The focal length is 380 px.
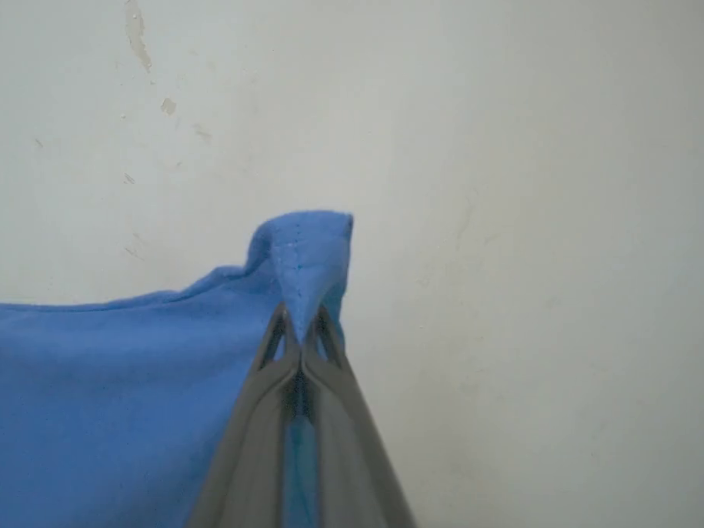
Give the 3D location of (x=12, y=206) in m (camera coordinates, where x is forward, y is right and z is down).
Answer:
(0.463, -0.472, -0.080)

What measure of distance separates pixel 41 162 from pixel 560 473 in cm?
81.7

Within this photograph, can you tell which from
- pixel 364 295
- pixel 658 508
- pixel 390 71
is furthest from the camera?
pixel 658 508

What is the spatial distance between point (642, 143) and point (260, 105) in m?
0.398

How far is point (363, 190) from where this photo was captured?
43.1cm

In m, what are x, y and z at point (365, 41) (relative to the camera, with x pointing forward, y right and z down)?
(0.395, 0.014, -0.232)

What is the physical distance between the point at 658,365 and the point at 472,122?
363 mm

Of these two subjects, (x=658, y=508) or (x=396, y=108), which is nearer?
(x=396, y=108)

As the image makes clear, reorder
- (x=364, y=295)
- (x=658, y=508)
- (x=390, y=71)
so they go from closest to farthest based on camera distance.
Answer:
(x=390, y=71), (x=364, y=295), (x=658, y=508)

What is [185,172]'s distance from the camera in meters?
0.437

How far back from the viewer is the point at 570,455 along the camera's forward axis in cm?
53.7

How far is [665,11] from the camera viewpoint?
0.352 metres

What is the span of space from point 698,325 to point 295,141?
1.647 ft

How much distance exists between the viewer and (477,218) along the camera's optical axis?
434 millimetres

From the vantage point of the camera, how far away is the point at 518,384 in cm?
50.2

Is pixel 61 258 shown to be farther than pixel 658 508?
No

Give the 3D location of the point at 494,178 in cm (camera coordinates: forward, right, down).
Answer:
(42.0, 14.8, -9.1)

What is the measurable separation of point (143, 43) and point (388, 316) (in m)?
0.433

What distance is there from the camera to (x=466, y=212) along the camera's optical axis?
432 mm

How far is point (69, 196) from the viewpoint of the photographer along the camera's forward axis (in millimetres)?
453

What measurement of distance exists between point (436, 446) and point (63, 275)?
22.78 inches

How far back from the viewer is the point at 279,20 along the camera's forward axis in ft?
1.285

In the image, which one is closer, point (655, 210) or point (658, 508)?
point (655, 210)
